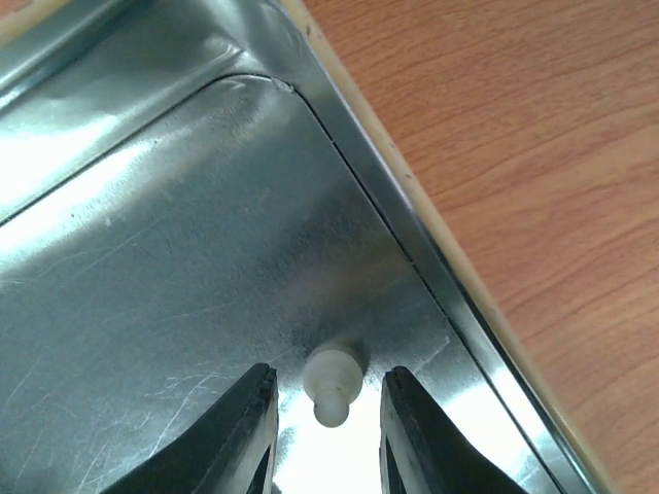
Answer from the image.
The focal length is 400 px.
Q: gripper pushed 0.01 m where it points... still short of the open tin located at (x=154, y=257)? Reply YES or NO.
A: YES
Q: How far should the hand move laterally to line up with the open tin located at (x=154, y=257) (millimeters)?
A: left 49 mm
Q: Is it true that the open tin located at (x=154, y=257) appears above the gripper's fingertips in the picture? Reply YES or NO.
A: YES
